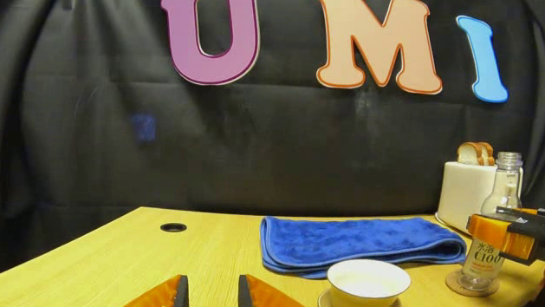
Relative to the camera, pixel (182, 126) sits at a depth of 25 inches.
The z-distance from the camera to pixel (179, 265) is 13 inches.
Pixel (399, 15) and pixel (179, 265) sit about 31 inches from each other.
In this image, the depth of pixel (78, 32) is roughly 21 inches.
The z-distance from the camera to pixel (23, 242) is 17 inches.
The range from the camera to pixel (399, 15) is 23 inches.
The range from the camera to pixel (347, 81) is 23 inches.
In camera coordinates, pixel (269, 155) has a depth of 25 inches.
